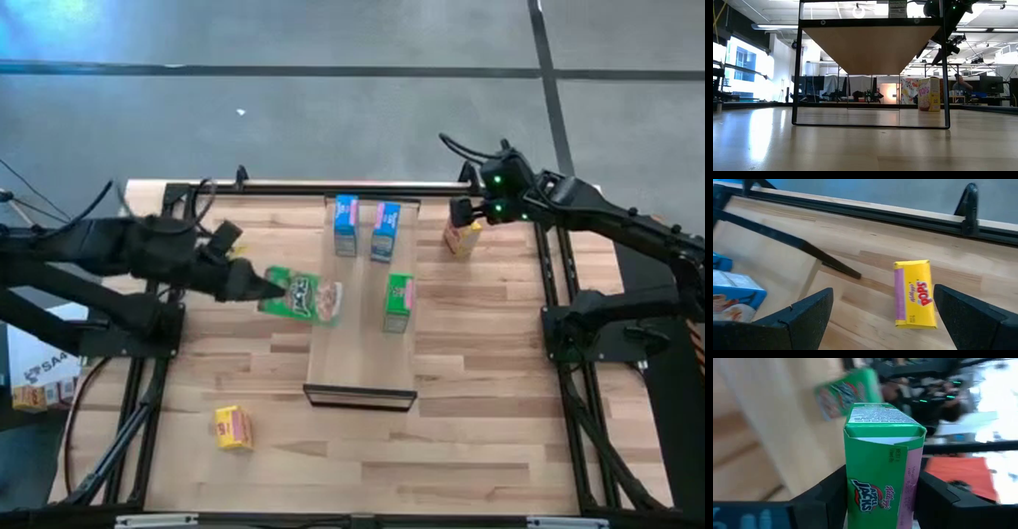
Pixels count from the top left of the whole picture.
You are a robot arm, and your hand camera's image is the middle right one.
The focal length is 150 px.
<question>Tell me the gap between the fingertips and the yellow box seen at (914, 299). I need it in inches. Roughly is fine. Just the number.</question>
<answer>3</answer>
